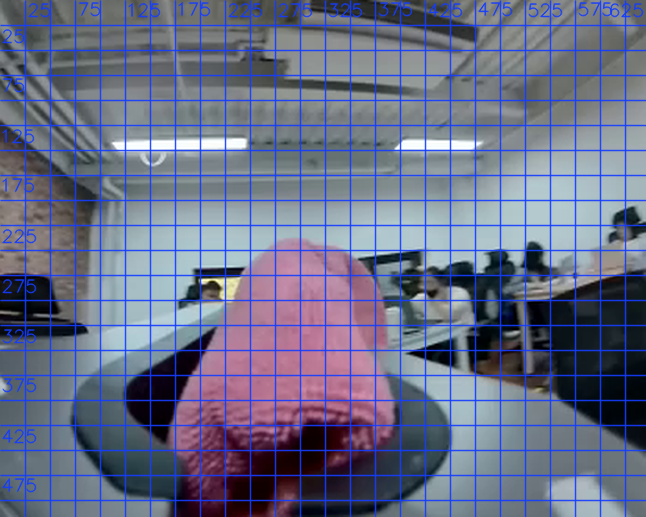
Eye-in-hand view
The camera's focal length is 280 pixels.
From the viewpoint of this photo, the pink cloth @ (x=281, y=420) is 0.07 m away.
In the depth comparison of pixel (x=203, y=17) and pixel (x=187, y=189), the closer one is pixel (x=203, y=17).
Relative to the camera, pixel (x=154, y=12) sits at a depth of 1.11 m.
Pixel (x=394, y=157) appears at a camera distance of 3.46 m.
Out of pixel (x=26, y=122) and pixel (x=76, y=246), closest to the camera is pixel (x=26, y=122).
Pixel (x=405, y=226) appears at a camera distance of 4.05 m.
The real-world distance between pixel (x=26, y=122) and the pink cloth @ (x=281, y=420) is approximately 2.58 m.
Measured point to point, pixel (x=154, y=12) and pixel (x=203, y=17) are 0.35 m apart.
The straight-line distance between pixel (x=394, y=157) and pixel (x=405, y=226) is 1.04 m.
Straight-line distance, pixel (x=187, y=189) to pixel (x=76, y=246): 1.63 m.
